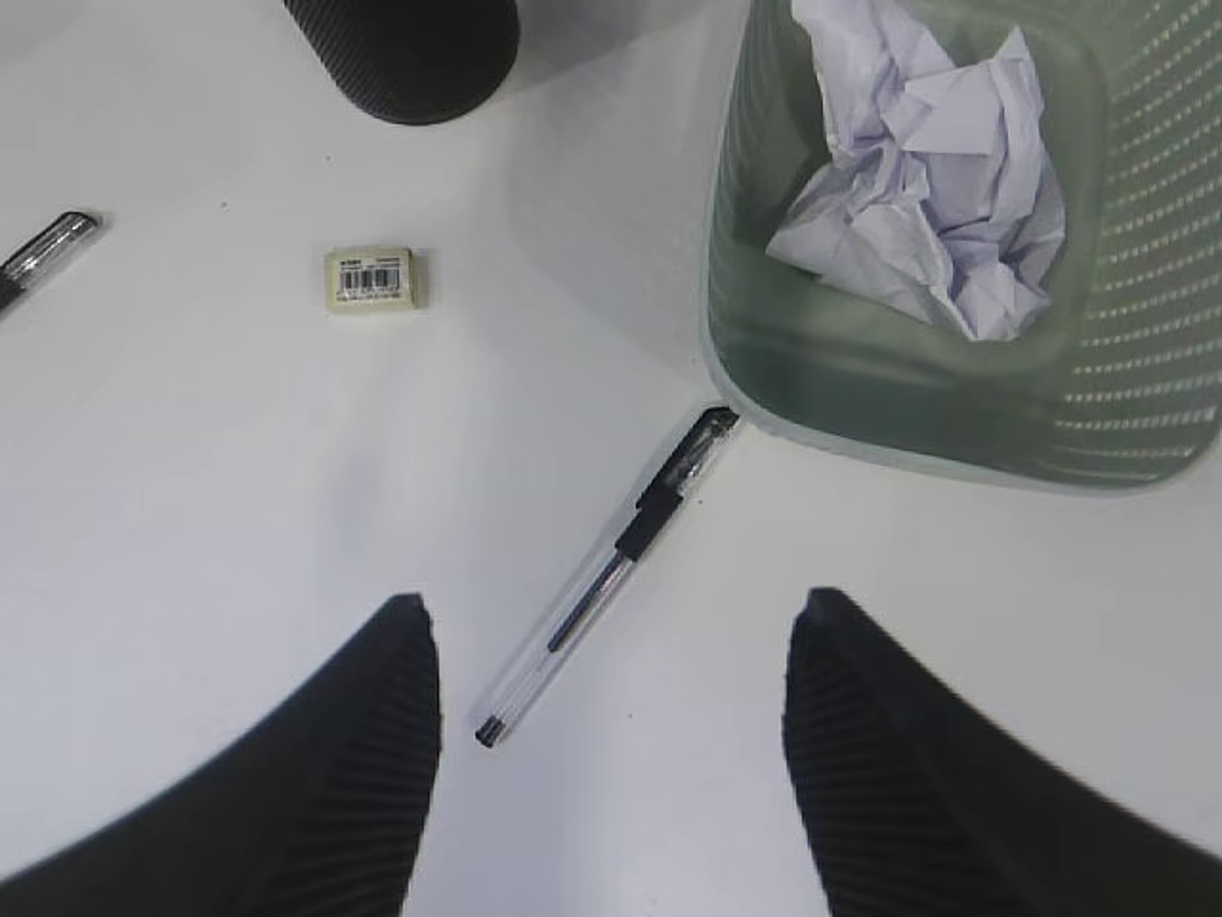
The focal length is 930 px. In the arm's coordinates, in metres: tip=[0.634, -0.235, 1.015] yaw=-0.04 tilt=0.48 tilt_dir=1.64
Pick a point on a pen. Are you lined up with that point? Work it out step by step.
Pen: pixel (659, 505)
Where the gripper would land: (629, 520)
Error right in the image ≈ 0.011 m
Error up in the image ≈ 0.005 m
Image right, in the arm's axes = (cos(yaw), sin(yaw)) = (cos(-0.04), sin(-0.04)) = (0.999, -0.040)
Image up, in the arm's axes = (-sin(yaw), cos(yaw)) = (0.040, 0.999)
Move = error right · image right + error up · image up = 0.011 · (0.999, -0.040) + 0.005 · (0.040, 0.999) = (0.011, 0.005) m
Target = tip + move = (0.634, -0.235) + (0.011, 0.005) = (0.645, -0.230) m
Distance to move = √(0.011² + 0.005²) = 0.012 m
Lined up (within 0.02 m)? 0.012 < 0.02, so yes
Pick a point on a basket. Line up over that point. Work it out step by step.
Basket: pixel (898, 411)
Where the gripper would land: (629, 520)
Error right in the image ≈ 0.100 m
Error up in the image ≈ 0.040 m
Image right, in the arm's axes = (cos(yaw), sin(yaw)) = (cos(-0.04), sin(-0.04)) = (0.999, -0.040)
Image up, in the arm's axes = (-sin(yaw), cos(yaw)) = (0.040, 0.999)
Move = error right · image right + error up · image up = 0.100 · (0.999, -0.040) + 0.040 · (0.040, 0.999) = (0.102, 0.036) m
Target = tip + move = (0.634, -0.235) + (0.102, 0.036) = (0.736, -0.199) m
Distance to move = √(0.102² + 0.036²) = 0.108 m
Lined up to begin with (within 0.02 m)? 0.108 ≥ 0.02, so no
